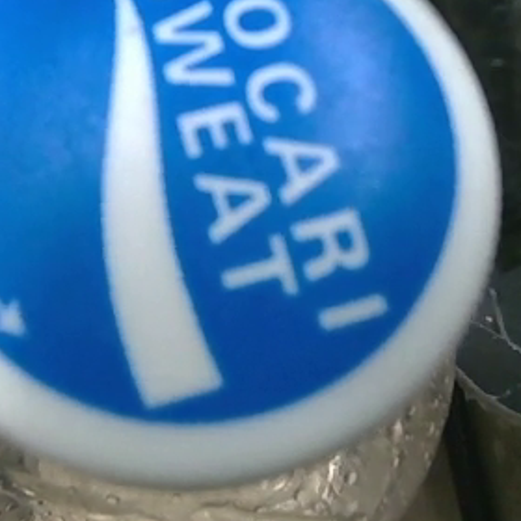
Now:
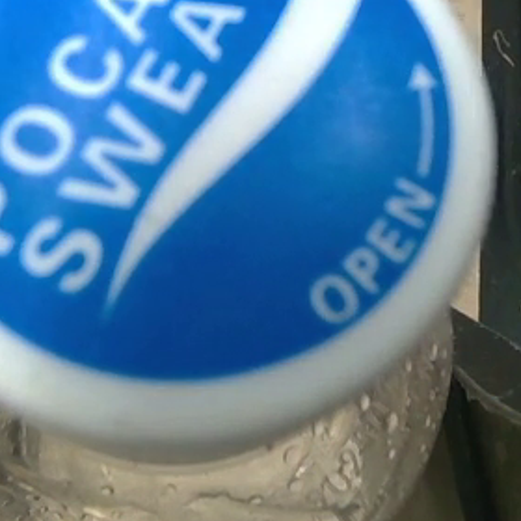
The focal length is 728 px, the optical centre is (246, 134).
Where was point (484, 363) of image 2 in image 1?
on the gripper
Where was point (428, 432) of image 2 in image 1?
on the gripper
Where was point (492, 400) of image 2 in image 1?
on the gripper
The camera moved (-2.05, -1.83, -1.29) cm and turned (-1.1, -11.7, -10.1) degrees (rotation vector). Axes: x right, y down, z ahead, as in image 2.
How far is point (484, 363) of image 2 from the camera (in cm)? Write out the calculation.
In image 1: it moves with the camera, so can't triangulate
Estimated depth ≈ 8.4 cm
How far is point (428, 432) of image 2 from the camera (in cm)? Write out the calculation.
In image 1: it moves with the camera, so can't triangulate
Estimated depth ≈ 8.1 cm
